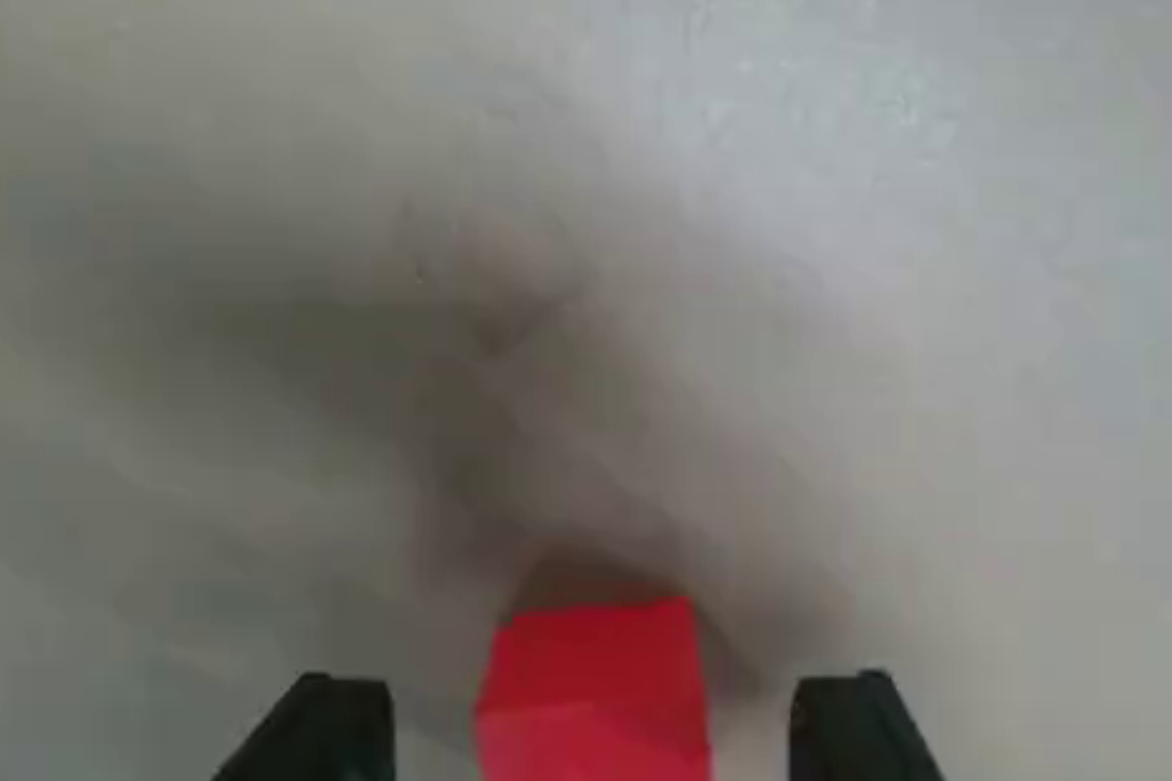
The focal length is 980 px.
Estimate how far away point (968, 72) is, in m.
0.160
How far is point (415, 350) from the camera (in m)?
0.166
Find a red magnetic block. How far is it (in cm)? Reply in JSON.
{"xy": [589, 714], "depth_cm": 14.2}
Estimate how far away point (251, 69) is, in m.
0.155
